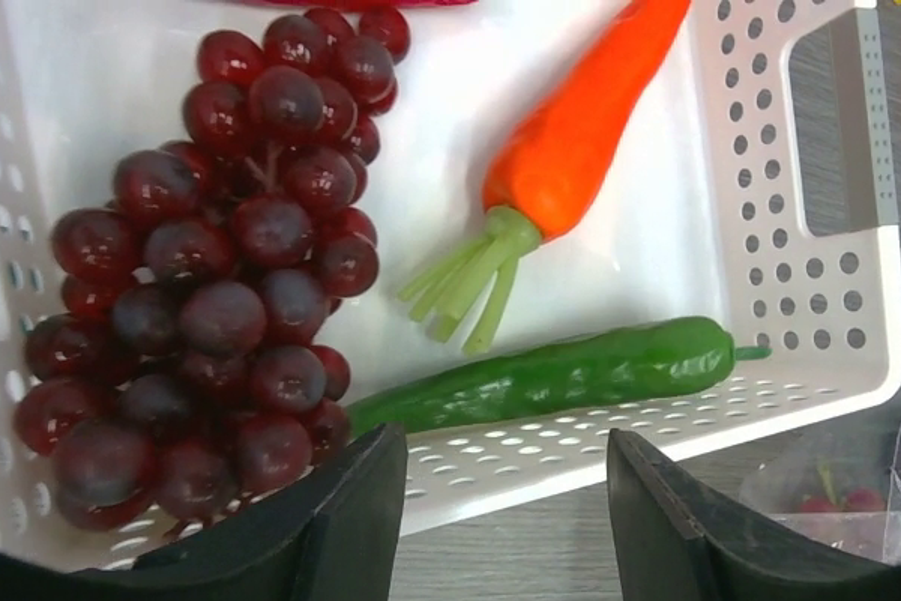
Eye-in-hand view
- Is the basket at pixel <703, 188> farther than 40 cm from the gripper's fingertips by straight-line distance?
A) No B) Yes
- A
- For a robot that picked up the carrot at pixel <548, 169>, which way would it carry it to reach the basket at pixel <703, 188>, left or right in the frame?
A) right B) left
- A
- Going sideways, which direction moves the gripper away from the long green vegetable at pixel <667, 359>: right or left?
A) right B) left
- B
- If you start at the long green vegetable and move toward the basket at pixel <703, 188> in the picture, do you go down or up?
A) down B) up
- B
